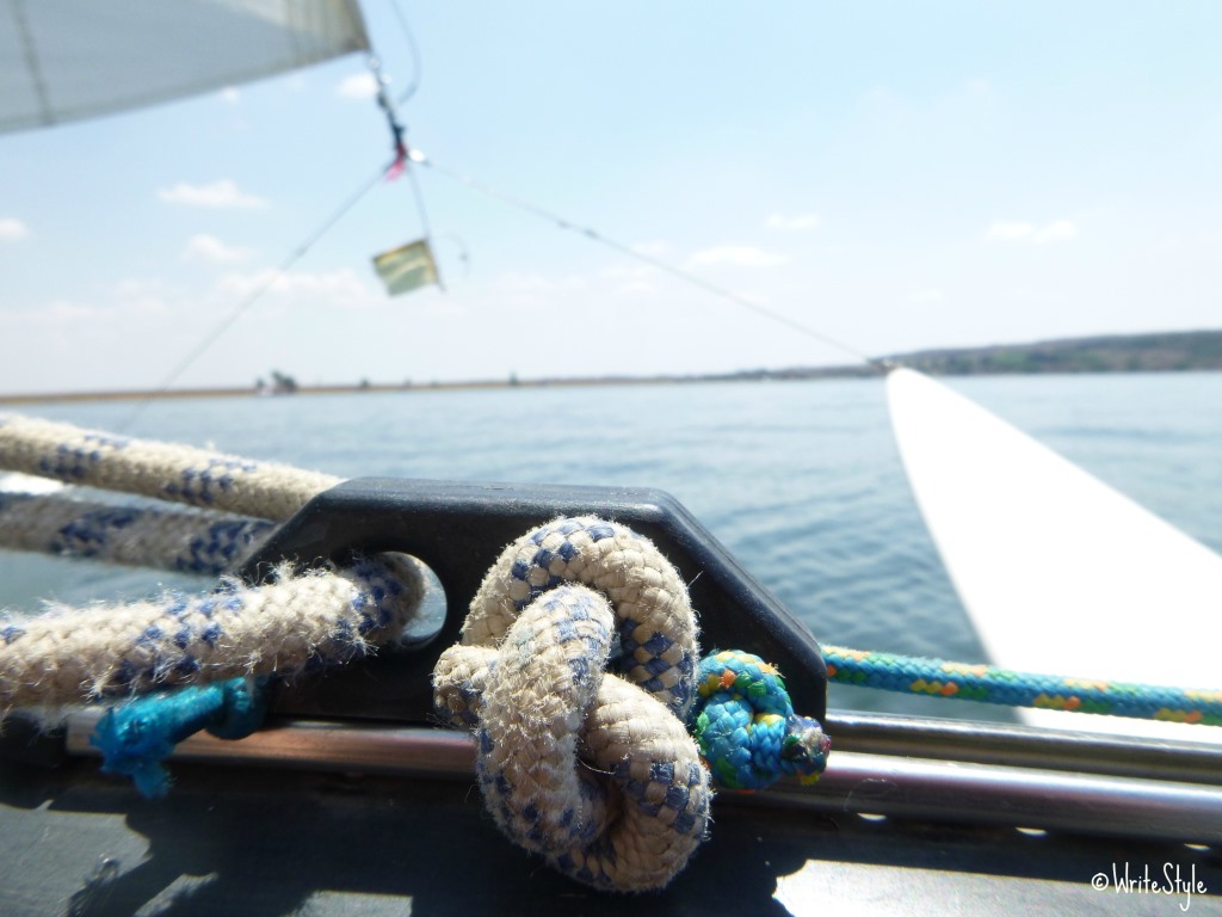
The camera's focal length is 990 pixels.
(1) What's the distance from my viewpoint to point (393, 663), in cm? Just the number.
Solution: 17.5
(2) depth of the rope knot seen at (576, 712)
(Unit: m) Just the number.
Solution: 0.124
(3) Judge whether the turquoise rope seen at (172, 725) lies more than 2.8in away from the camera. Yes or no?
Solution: yes
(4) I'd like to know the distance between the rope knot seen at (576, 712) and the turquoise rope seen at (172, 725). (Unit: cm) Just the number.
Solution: 6.2
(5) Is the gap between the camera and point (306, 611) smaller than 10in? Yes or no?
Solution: yes
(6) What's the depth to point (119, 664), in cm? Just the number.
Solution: 14.2
